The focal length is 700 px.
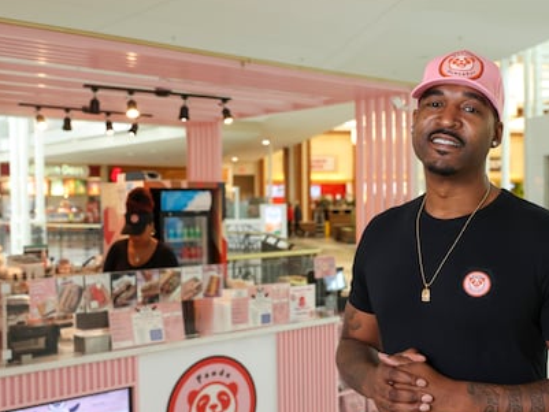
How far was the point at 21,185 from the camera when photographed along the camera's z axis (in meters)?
17.0

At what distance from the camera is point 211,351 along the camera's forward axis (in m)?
4.39

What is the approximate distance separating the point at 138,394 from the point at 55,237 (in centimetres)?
1744

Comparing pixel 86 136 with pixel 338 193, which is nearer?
pixel 86 136

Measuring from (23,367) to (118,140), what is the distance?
19.0 m

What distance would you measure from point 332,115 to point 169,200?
39.2ft

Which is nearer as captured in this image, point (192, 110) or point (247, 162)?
point (192, 110)

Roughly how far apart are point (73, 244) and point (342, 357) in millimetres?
18373

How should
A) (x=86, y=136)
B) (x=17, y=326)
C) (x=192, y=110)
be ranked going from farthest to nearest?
(x=86, y=136)
(x=192, y=110)
(x=17, y=326)

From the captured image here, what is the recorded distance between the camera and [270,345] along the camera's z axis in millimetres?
4699

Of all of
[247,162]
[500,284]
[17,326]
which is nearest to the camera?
[500,284]

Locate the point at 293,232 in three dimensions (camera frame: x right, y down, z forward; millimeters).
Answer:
(809, 1089, 29193)

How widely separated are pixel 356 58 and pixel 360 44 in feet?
3.26

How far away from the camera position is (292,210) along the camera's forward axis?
95.6 feet

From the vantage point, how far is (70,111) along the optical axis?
324 inches

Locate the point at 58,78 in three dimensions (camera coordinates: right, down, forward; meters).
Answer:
(-1.80, -1.06, 5.99)

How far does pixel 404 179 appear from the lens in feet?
19.2

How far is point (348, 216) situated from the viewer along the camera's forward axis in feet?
93.6

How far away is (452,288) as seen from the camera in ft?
4.83

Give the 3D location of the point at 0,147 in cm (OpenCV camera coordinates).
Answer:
(-939, -202, 2471)

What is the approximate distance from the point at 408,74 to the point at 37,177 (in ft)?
34.8

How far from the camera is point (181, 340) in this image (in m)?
4.25

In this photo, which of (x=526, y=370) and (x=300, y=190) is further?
(x=300, y=190)
